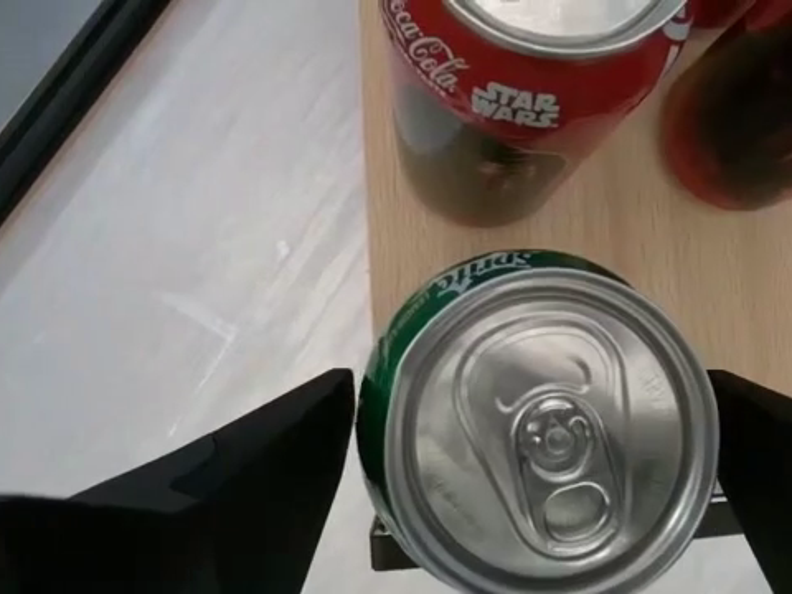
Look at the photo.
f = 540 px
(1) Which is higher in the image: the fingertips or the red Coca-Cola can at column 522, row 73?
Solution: the red Coca-Cola can at column 522, row 73
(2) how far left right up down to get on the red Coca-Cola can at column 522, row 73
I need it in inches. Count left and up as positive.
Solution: [0.0, 2.4]
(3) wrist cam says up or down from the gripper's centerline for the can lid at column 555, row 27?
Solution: up
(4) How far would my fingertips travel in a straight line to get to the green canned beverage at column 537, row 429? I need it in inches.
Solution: 1.2
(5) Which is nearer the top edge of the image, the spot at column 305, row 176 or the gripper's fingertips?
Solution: the spot at column 305, row 176
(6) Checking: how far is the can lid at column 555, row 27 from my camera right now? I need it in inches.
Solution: 3.5
